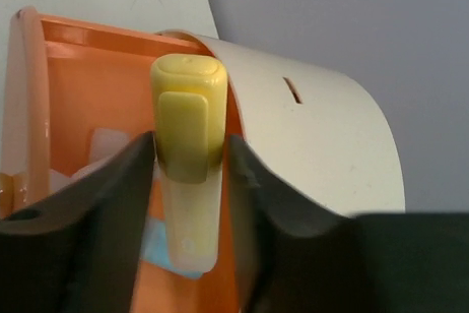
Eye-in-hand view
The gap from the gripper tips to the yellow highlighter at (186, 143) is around 13 mm.
